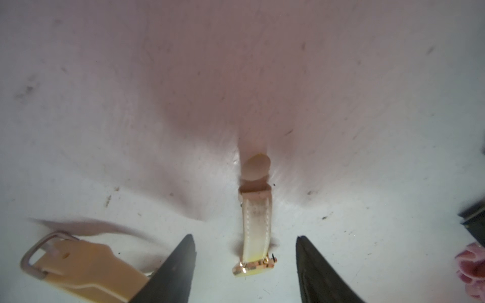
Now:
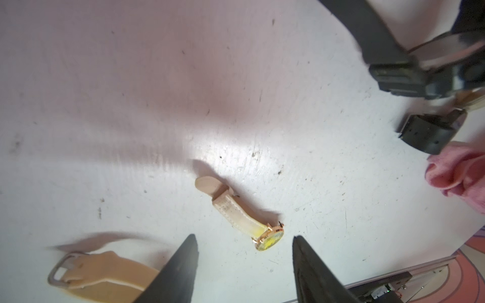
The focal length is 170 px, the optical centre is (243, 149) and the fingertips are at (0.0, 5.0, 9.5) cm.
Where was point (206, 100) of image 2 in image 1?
[296, 117]
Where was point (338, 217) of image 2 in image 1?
[350, 271]
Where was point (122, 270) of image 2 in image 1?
[114, 277]
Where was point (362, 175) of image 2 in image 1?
[398, 242]
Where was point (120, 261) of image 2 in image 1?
[114, 262]
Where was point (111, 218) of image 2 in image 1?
[119, 210]
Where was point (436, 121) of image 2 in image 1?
out of view
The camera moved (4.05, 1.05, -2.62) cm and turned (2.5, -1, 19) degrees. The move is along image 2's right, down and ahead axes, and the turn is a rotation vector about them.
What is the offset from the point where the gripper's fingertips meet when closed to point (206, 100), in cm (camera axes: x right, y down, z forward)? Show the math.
Match in image 1: (296, 117)
Lens distortion: small
Without the rotation = (296, 117) rotated by (-2.5, 1, -19) degrees = (287, 108)
Parallax in x = 287 - 206 = 81 px
Pixels from centre = 287 - 243 = 44 px
Depth = (focal length * move right - pixels from centre * move ahead) / parallax = (170 * 4.05 - 44 * (-2.62)) / 81 = (688.5 - (-115.28)) / 81 = 803.78 / 81 = 9.9 cm
Right of the camera ≈ -2.2 cm
Down from the camera ≈ -2.7 cm
From the fingertips = (right, down, depth) - fingertips = (-2.2, -2.7, 9.9) - (0.0, 5.0, 9.5) = (-2.2, -7.7, 0.4) cm
Would closing now pinch that exact spot? no
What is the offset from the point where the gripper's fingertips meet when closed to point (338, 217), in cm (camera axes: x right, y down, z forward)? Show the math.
Match in image 1: (350, 271)
Lens distortion: small
Without the rotation = (350, 271) rotated by (-2.5, 1, -19) degrees = (394, 240)
Parallax in x = 394 - 338 = 56 px
Pixels from centre = 394 - 243 = 151 px
Depth = (focal length * move right - pixels from centre * move ahead) / parallax = (170 * 4.05 - 151 * (-2.62)) / 56 = (688.5 - (-395.62)) / 56 = 1084.12 / 56 = 19.4 cm
Right of the camera ≈ 10.9 cm
Down from the camera ≈ 7.3 cm
From the fingertips = (right, down, depth) - fingertips = (10.9, 7.3, 19.4) - (0.0, 5.0, 9.5) = (10.9, 2.3, 9.9) cm
Would closing now pinch that exact spot? no
